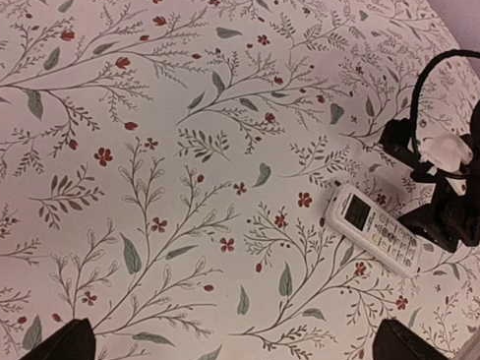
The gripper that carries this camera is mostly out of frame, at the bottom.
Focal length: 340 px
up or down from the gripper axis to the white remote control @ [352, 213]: Down.
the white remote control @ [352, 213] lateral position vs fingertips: Right 11.8 centimetres.
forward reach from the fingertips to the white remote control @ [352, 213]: 21.1 centimetres.
